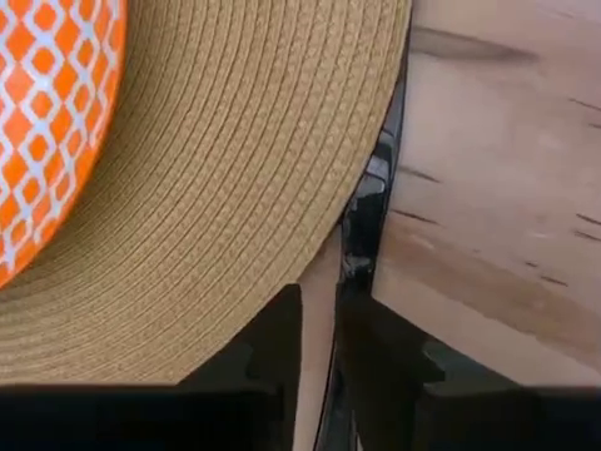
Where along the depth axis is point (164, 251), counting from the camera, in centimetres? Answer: around 15.0 cm
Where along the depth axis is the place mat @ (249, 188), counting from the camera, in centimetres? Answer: around 14.3 cm
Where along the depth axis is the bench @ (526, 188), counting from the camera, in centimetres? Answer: around 12.8 cm
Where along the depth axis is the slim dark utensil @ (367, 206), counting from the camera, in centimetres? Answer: around 13.7 cm
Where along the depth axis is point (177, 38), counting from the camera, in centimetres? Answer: around 14.9 cm
